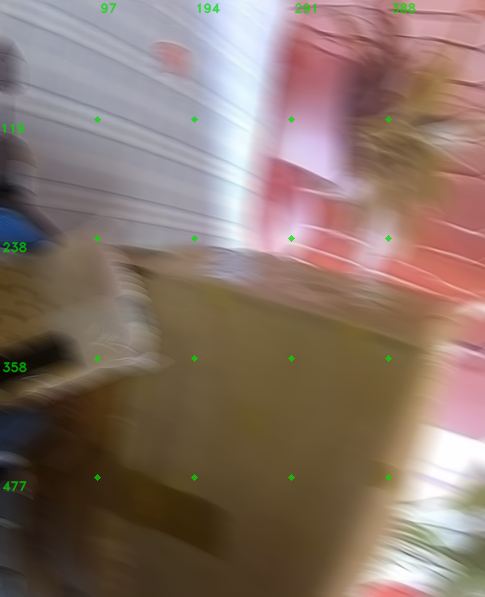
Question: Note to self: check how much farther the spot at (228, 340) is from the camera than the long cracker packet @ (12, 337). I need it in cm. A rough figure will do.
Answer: about 8 cm

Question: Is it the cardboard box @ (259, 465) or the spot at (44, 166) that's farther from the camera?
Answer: the spot at (44, 166)

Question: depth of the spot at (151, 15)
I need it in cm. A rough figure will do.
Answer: about 29 cm

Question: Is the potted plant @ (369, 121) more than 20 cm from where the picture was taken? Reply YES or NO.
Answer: YES

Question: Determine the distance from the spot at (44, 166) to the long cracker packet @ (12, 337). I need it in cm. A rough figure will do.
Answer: about 16 cm

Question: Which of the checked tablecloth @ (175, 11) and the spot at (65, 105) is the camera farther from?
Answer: the checked tablecloth @ (175, 11)

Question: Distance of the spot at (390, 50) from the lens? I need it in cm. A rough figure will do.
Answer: about 45 cm

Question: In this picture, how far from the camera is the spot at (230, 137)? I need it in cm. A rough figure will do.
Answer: about 41 cm

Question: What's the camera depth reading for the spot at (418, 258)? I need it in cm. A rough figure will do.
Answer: about 51 cm

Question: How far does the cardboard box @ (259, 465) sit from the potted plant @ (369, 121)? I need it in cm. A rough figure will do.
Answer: about 42 cm

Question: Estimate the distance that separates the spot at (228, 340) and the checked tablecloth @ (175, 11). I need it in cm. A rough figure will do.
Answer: about 26 cm

